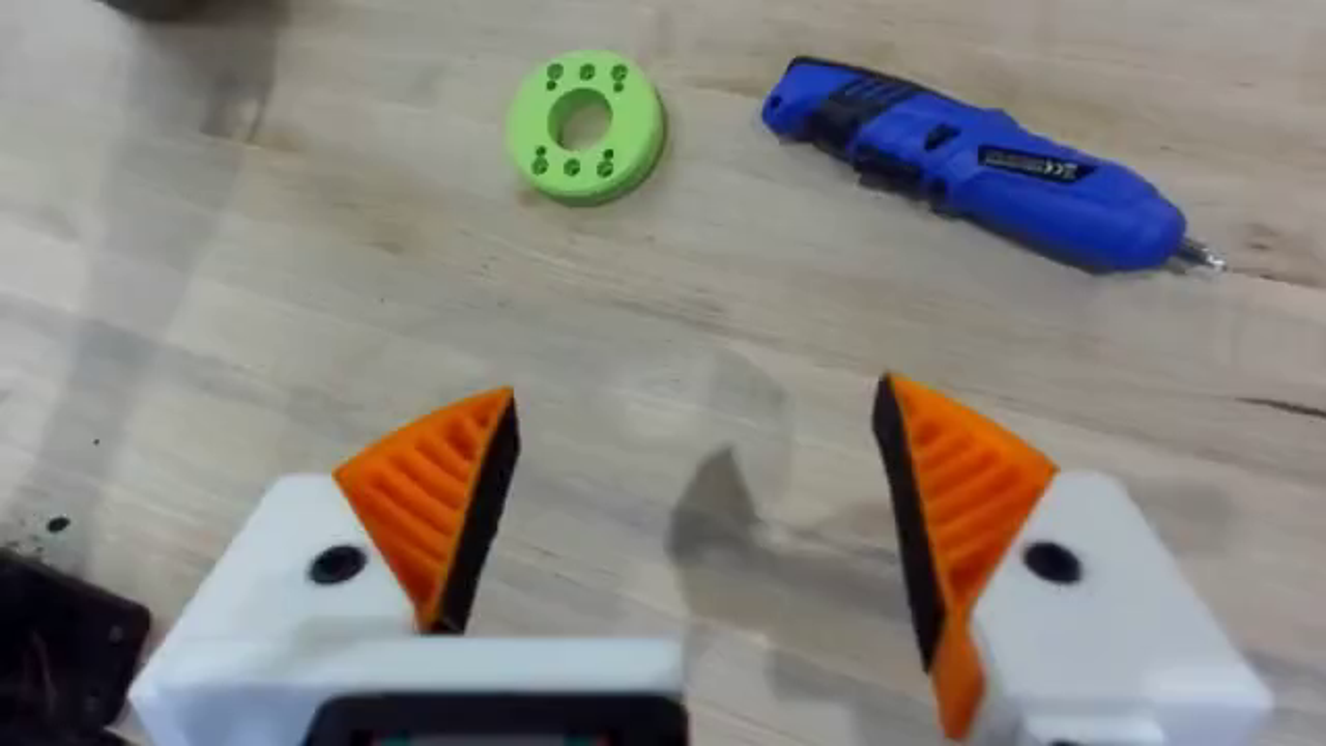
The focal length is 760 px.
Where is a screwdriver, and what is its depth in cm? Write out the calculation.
Location: (974, 160)
Endpoints: (777, 81), (1220, 266)
Size in pixels = √((1220 - 777)² + (266 - 81)²) = 480 px
Physical size ≈ 23.3 cm
Distance = focal length × physical size / size in pixels = 760 × 23.3 / 480 = 36.9 cm
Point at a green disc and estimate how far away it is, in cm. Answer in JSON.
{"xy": [587, 127], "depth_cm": 44.4}
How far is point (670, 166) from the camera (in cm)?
43.3
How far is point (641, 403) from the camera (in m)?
0.413
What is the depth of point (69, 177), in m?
0.521
